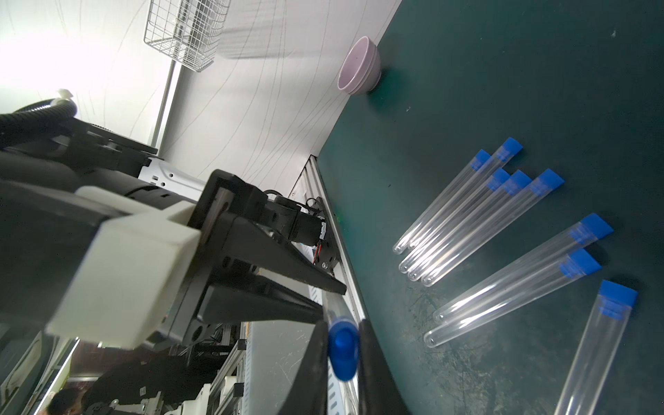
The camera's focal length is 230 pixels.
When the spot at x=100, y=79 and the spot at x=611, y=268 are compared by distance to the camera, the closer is the spot at x=611, y=268.
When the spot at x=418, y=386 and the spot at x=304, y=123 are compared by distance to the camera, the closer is the spot at x=418, y=386.
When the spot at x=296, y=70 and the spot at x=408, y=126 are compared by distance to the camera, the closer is the spot at x=408, y=126.
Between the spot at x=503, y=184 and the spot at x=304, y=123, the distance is 550 millimetres.
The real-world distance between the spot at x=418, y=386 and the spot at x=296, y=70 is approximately 638 millimetres.
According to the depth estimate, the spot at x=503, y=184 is 231 millimetres from the camera.
